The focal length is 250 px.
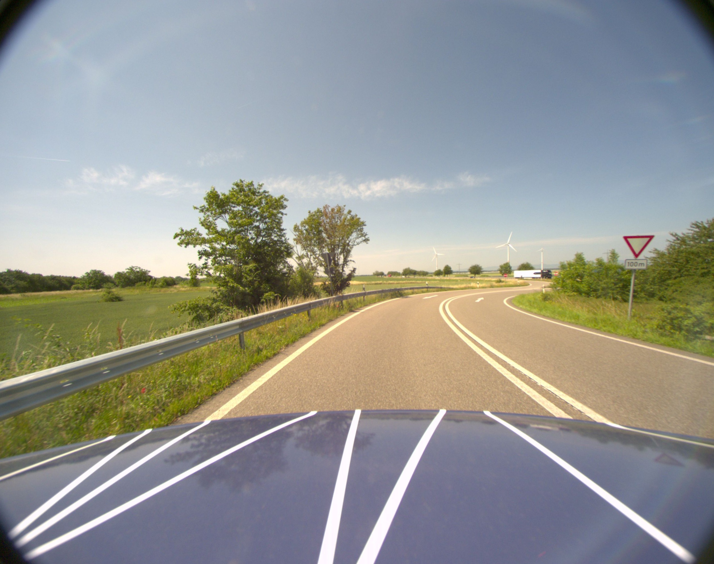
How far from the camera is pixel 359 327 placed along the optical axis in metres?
8.89

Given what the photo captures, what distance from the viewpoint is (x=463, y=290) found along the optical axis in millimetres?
36424

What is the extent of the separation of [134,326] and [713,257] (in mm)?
56364

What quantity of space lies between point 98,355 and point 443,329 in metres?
20.7

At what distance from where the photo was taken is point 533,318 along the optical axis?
11548 mm

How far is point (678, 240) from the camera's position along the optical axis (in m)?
26.2

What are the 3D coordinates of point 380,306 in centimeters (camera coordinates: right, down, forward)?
(142, 136, 1576)

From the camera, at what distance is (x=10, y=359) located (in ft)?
50.3

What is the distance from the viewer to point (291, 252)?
1530 cm

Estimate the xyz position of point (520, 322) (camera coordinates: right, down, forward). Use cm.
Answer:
(670, 157, 1036)

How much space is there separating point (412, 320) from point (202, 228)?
1062 centimetres

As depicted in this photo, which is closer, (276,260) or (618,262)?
(276,260)

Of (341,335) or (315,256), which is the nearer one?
(341,335)

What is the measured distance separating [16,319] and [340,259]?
1672 inches

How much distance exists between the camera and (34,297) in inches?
2733

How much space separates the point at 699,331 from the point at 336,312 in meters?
10.1

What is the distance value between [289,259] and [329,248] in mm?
8703

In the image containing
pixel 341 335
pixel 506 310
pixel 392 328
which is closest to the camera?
pixel 341 335

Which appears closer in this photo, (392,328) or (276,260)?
(392,328)

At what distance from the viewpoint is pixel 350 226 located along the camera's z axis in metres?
20.6

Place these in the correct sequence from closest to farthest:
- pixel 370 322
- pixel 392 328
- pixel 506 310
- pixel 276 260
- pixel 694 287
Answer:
pixel 392 328 → pixel 370 322 → pixel 276 260 → pixel 506 310 → pixel 694 287

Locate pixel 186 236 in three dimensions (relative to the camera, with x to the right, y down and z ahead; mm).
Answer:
(-6892, -1930, 10045)

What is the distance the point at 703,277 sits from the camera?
2358cm
